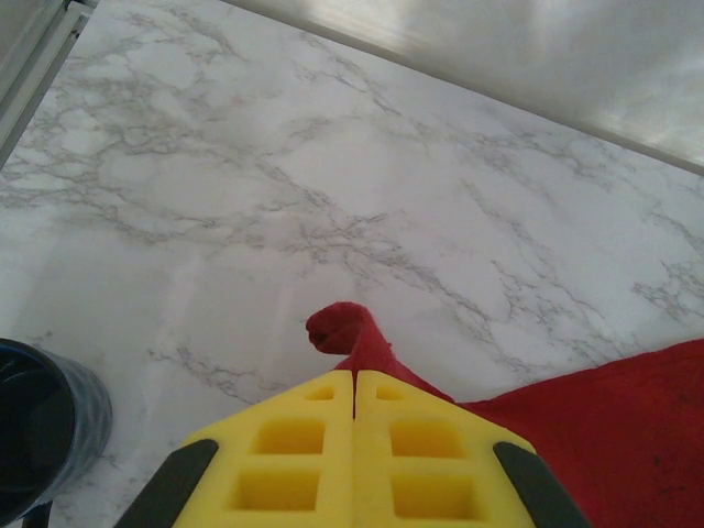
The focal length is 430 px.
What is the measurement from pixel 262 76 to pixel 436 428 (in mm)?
386

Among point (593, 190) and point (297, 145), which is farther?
point (593, 190)

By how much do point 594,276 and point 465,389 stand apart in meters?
0.180

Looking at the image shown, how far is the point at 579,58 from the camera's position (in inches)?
15.74

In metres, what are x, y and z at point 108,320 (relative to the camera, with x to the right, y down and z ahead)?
(-0.168, 0.041, 0.297)

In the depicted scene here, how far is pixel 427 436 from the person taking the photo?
0.073 metres

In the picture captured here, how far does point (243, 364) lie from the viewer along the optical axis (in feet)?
1.015

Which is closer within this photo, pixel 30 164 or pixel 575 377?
pixel 30 164

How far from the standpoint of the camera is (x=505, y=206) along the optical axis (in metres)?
0.410

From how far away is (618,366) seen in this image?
0.383m

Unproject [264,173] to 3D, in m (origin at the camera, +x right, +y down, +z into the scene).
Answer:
(-0.072, -0.074, 0.360)

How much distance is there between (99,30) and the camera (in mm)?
364

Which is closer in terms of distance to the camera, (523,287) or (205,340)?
(205,340)

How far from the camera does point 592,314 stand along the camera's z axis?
0.397 meters

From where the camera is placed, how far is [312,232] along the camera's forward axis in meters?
0.354

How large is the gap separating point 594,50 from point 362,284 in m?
0.302

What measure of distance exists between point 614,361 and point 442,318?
0.554ft

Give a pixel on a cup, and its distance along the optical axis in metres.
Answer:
(44, 435), 0.272 metres
